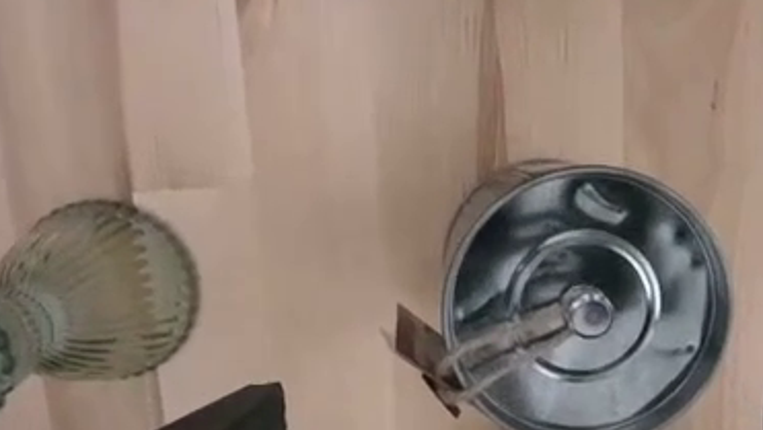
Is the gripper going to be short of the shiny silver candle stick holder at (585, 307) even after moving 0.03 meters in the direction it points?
yes

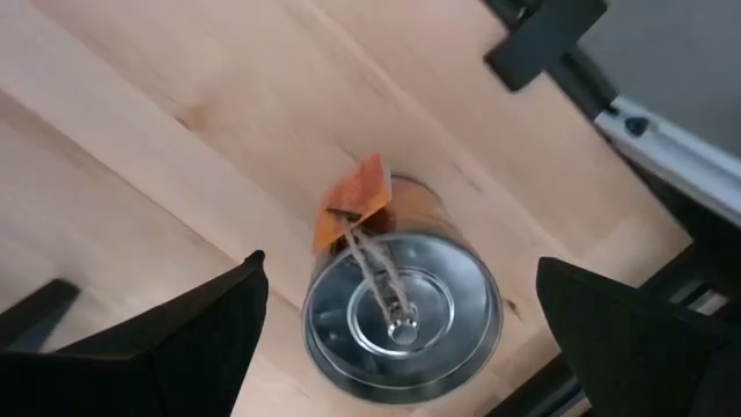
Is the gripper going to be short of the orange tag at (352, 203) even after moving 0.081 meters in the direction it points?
no

